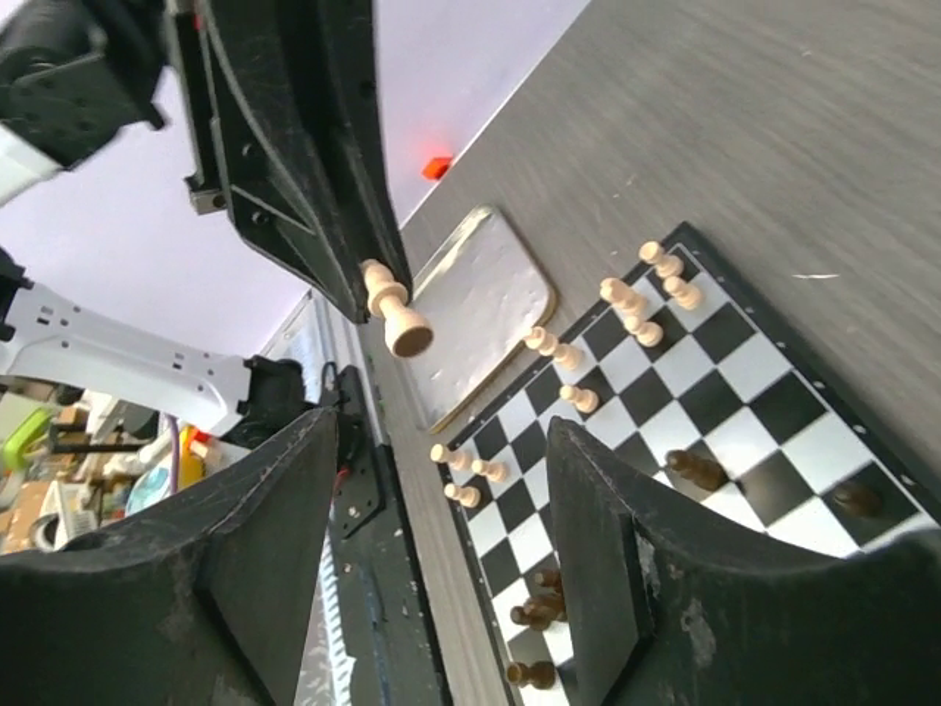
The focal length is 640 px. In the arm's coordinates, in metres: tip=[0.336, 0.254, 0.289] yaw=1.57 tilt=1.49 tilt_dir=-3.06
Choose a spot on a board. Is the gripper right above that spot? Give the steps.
Board: at (725, 393)
Spot straight below the gripper: (831, 604)
Offset right in the picture ≈ -0.018 m
Offset up in the picture ≈ 0.119 m
Picture right, in the arm's axes = (cos(yaw), sin(yaw)) = (cos(1.57), sin(1.57)) = (0.001, 1.000)
Picture up, in the arm's axes = (-sin(yaw), cos(yaw)) = (-1.000, 0.001)
Move = offset right × picture right + offset up × picture up = -0.018 × (0.001, 1.000) + 0.119 × (-1.000, 0.001) = (-0.119, -0.018) m
Target = tip + move = (0.336, 0.254) + (-0.119, -0.018) = (0.217, 0.236) m
Length of the move = √((-0.119)² + (-0.018)²) = 0.120 m
Lined up (within 0.02 m)? 0.120 ≥ 0.02, so no
